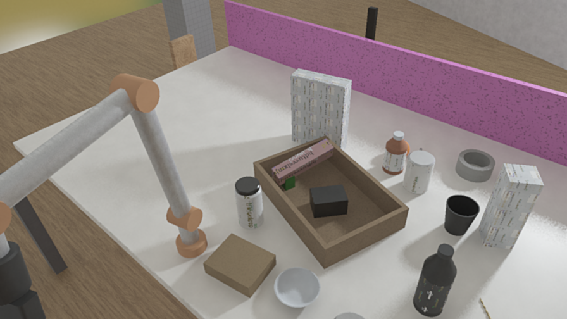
(1) Let me know the depth of the spot at column 273, row 93.
A) 168 centimeters
B) 266 centimeters
Solution: A
(2) Let me know the depth of the jar near column 249, row 202.
A) 403 centimeters
B) 205 centimeters
C) 104 centimeters
Solution: C
(3) Let me know the depth of the can near column 418, row 171.
A) 114 centimeters
B) 56 centimeters
Solution: A
